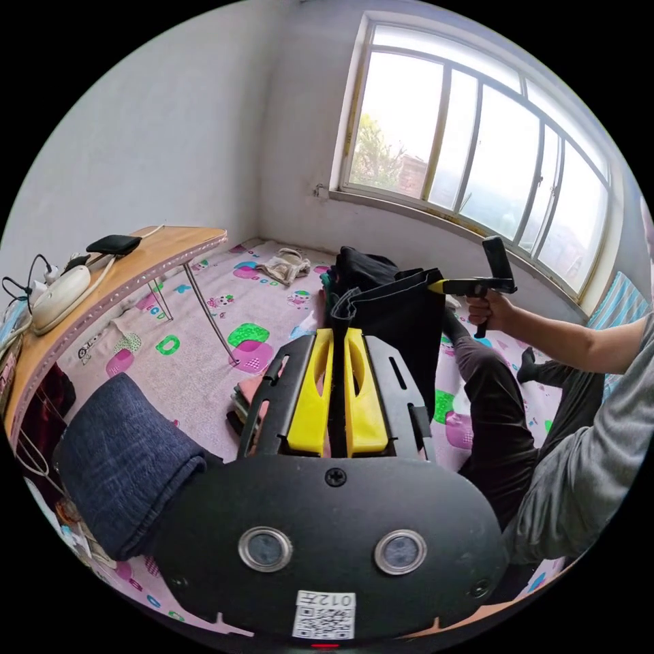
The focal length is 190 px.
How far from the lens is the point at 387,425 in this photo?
6.7 cm

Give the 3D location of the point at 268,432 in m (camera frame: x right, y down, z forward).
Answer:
(-0.022, 0.037, 0.063)

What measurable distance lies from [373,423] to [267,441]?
40mm

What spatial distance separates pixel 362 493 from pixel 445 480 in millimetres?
27

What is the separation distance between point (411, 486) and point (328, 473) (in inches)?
1.00

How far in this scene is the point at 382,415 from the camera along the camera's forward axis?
7.0cm

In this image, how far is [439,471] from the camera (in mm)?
45

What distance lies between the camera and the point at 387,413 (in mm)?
70

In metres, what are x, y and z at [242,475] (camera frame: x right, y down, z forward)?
(-0.026, 0.043, 0.044)

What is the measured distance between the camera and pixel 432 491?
3.9 cm

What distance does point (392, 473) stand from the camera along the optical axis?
4.6 cm

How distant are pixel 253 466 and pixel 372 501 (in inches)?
1.43

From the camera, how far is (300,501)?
0.040 meters

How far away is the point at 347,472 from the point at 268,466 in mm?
24

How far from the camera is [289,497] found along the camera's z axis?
0.041m

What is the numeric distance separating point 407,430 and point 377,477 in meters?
0.024

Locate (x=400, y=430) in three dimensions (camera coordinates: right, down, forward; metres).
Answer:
(0.027, 0.037, 0.064)

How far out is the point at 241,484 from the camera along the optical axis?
4.2 centimetres
